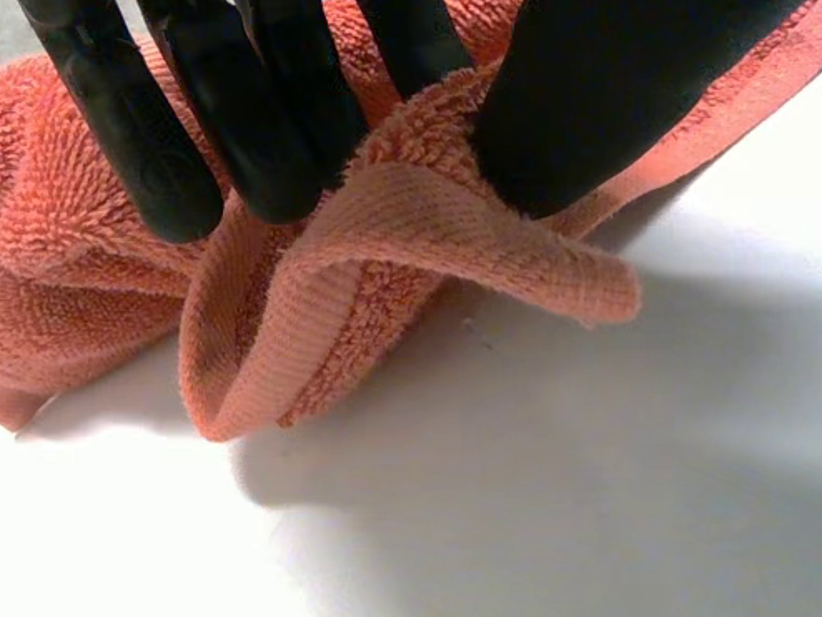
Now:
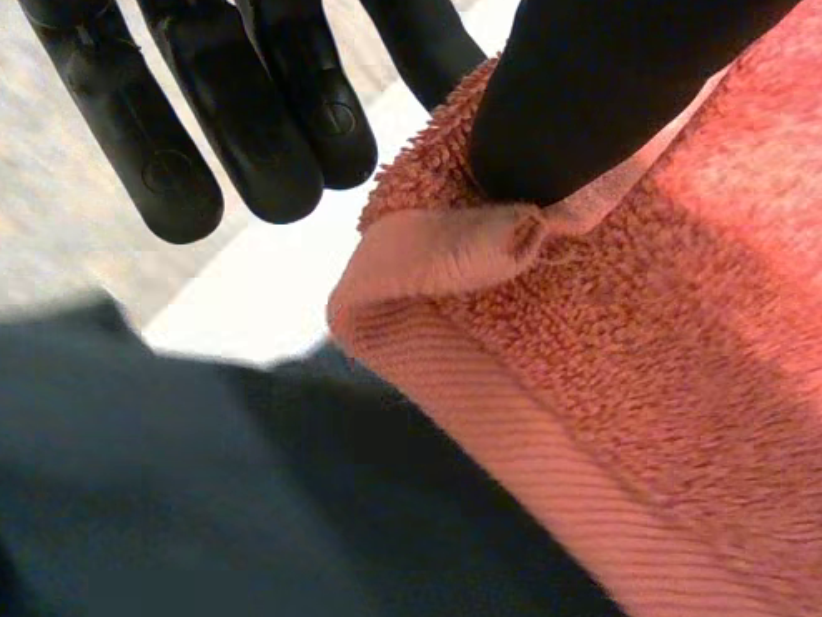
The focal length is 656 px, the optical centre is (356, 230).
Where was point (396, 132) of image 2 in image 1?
out of view
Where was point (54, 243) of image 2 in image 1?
out of view
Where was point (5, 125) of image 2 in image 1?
out of view
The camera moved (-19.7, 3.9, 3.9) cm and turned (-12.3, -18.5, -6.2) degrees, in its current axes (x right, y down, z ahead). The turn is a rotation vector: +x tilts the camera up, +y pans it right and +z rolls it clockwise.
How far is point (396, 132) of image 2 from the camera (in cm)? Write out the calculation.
Same point in image 1: out of view, so can't triangulate
Depth by eye ≈ 52.5 cm
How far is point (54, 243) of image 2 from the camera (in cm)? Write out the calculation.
Same point in image 1: out of view, so can't triangulate
Depth by eye ≈ 50.9 cm
